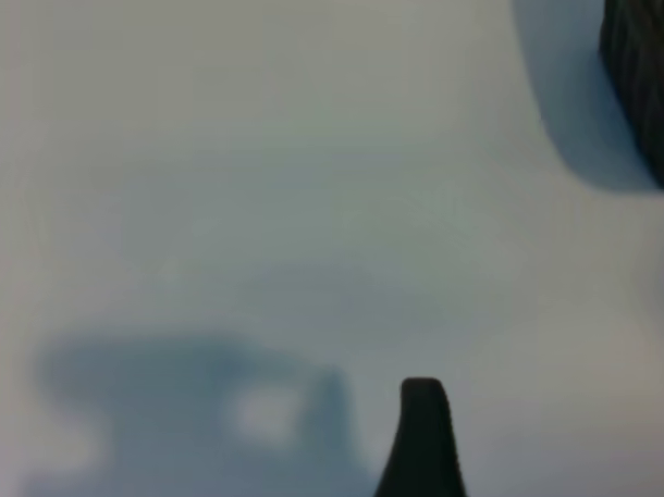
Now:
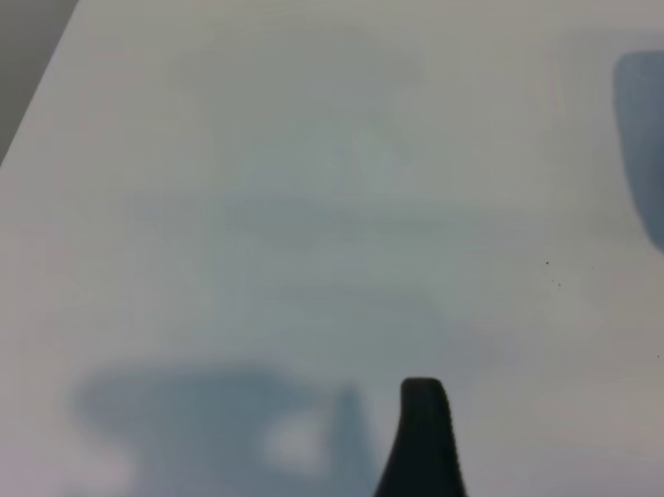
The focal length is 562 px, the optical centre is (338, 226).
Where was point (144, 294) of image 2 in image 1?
[55, 304]
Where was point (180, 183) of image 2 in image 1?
[74, 170]
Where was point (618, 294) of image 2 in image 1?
[560, 217]
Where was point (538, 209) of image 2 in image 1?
[470, 139]
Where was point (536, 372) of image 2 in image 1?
[486, 315]
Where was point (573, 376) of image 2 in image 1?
[523, 312]
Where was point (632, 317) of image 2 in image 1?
[576, 239]
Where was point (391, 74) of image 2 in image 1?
[294, 7]
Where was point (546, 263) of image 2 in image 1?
[485, 197]
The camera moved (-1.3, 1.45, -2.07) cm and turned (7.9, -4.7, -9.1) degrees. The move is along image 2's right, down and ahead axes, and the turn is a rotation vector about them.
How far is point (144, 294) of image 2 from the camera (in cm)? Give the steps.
In image 1: (55, 304)
Lens distortion: small
Corrected for the turn = (55, 304) rotated by (-7.9, 4.7, 9.1) degrees = (90, 338)
Parallax in x = 90 - 144 = -54 px
Pixels from centre = 90 - 338 = -248 px
Depth = (focal length · move right - pixels from centre · move ahead) / parallax = (562 · (-1.3) - (-248) · (-2.07)) / (-54) = (-730.6 - 513.36) / (-54) = -1243.96 / (-54) = 23.0 cm
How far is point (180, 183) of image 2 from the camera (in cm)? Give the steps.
In image 1: (74, 170)
Lens distortion: small
Corrected for the turn = (74, 170) rotated by (-7.9, 4.7, 9.1) degrees = (136, 212)
Parallax in x = 136 - 180 = -44 px
Pixels from centre = 136 - 338 = -202 px
Depth = (focal length · move right - pixels from centre · move ahead) / parallax = (562 · (-1.3) - (-202) · (-2.07)) / (-44) = (-730.6 - 418.14) / (-44) = -1148.74 / (-44) = 26.1 cm
